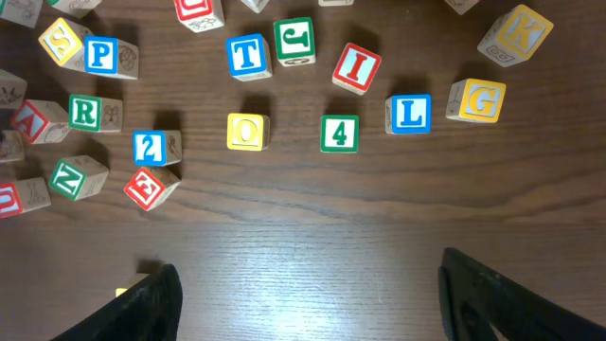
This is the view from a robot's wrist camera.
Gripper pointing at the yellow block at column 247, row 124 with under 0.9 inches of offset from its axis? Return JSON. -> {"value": false}
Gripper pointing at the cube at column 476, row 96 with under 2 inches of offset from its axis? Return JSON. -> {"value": false}
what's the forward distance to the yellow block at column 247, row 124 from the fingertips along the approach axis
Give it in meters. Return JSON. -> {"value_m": 0.176}
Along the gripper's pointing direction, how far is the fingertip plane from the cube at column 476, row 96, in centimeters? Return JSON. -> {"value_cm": 16.8}
